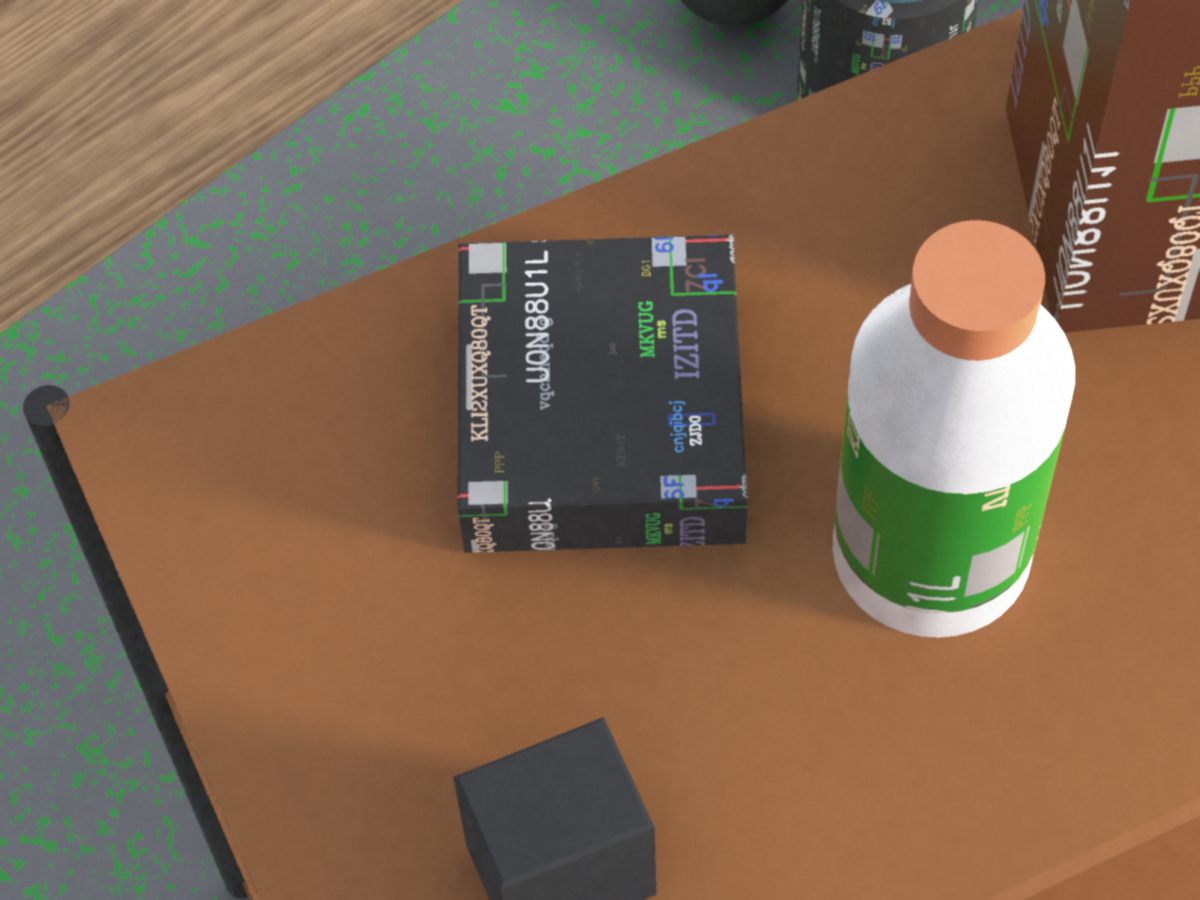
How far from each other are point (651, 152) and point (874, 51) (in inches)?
5.14

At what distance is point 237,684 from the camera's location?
726mm

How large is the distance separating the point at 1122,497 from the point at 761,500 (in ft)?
0.324

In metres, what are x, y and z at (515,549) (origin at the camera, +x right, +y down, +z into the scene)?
(-0.023, 0.027, 0.741)

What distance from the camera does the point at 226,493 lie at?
75.4 centimetres

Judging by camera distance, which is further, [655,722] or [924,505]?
[655,722]

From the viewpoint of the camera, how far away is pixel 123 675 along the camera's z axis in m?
1.155

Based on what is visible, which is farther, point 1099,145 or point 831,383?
point 831,383

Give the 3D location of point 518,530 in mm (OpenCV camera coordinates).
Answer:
(-22, 22, 732)

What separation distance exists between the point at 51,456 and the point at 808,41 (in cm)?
54.9

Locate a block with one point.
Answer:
[559, 822]

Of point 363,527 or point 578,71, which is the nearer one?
point 363,527

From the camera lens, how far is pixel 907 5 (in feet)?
3.858

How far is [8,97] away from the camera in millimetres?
2192

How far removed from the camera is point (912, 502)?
0.666 metres

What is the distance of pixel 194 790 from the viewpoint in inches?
39.54

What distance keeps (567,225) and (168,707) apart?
253 mm

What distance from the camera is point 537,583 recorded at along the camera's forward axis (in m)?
0.738
